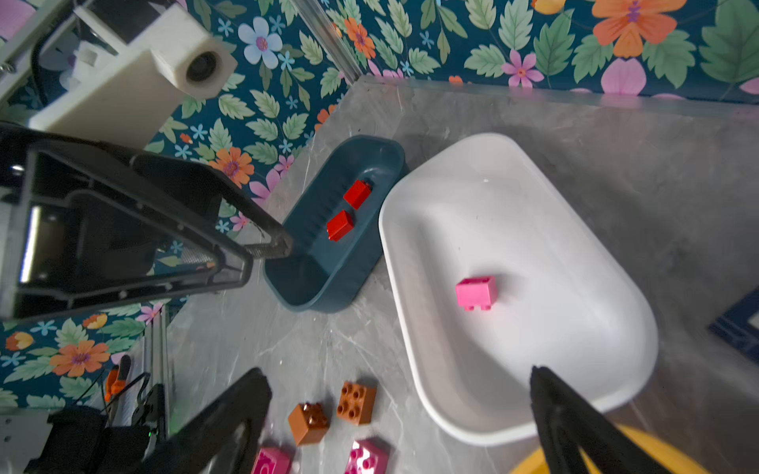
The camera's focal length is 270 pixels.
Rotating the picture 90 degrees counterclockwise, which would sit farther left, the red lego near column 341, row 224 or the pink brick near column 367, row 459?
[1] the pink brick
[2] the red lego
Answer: 2
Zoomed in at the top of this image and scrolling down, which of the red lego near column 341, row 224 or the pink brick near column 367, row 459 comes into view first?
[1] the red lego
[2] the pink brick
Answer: 1
